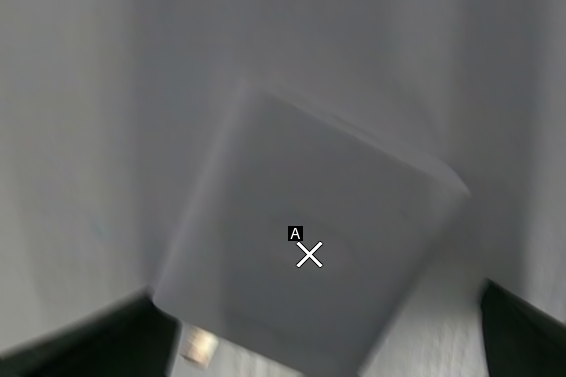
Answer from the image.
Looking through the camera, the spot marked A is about 11.6 cm away.
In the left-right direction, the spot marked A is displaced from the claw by 0.3 cm to the left.
